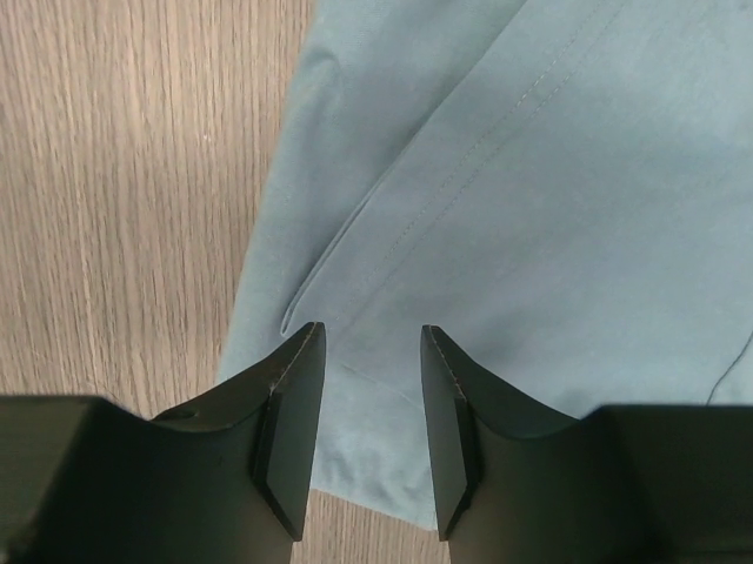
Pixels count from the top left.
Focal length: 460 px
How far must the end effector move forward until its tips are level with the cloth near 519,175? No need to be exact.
6 cm
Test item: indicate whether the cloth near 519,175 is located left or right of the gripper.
right
